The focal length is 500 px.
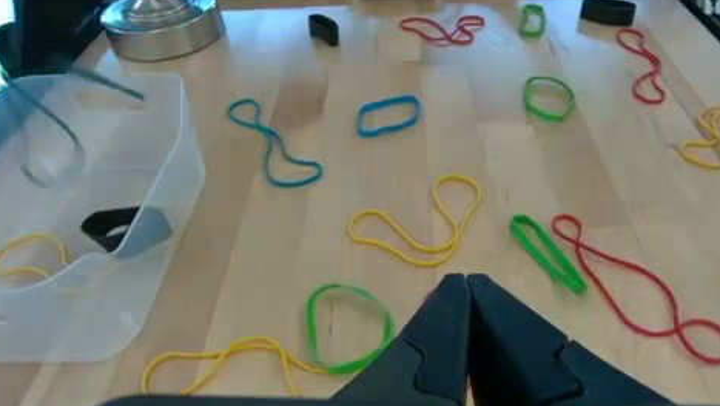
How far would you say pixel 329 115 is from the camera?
465 mm

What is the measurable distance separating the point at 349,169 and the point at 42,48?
0.692 ft

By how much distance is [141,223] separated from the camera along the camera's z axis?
30.9 centimetres

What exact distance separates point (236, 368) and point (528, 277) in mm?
186

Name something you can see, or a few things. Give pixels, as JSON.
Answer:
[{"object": "small shallow clear plastic bin", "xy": [50, 277]}, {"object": "yellow band", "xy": [25, 255]}]

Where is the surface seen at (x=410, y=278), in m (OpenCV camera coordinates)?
(0.034, 0.049, 0.323)

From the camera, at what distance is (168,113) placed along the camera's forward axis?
0.403 m

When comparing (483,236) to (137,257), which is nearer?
(137,257)

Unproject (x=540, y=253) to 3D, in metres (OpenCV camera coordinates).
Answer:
(0.121, 0.034, 0.323)

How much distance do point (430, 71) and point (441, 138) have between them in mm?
111

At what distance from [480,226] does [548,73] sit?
0.736 feet

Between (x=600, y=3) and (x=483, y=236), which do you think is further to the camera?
(x=600, y=3)

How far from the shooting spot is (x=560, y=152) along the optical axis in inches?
15.67

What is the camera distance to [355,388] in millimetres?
61

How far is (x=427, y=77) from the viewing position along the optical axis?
49.6cm

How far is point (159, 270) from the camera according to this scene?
0.343 meters

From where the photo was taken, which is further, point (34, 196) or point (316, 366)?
point (34, 196)

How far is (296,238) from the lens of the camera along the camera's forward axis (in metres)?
0.358
